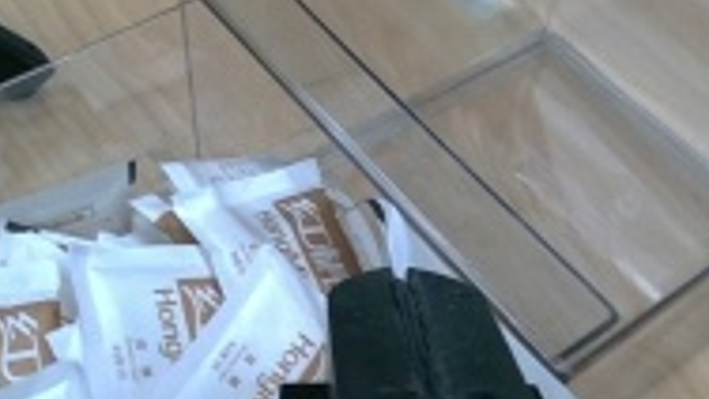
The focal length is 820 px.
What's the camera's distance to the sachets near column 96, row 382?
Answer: 200mm or so.
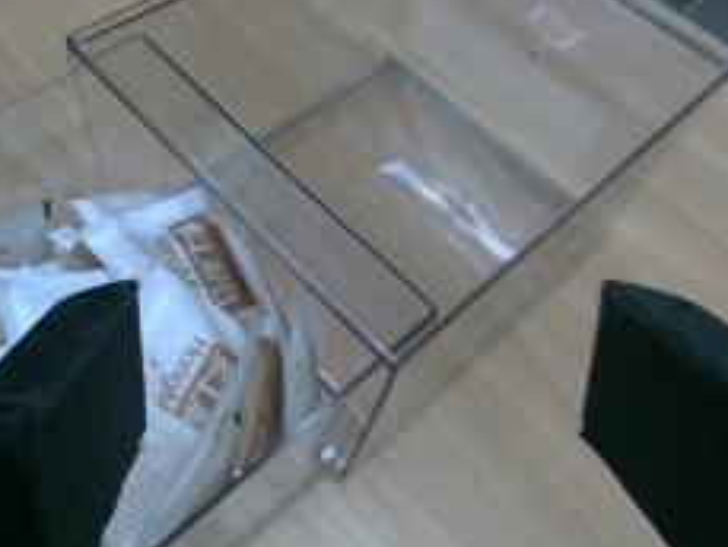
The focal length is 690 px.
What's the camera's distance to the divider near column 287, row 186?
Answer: 209mm or so.
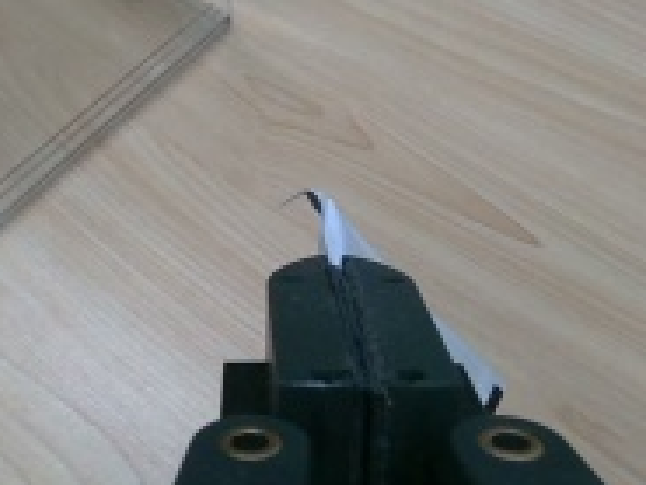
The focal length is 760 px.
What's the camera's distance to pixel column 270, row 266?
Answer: 263mm or so.
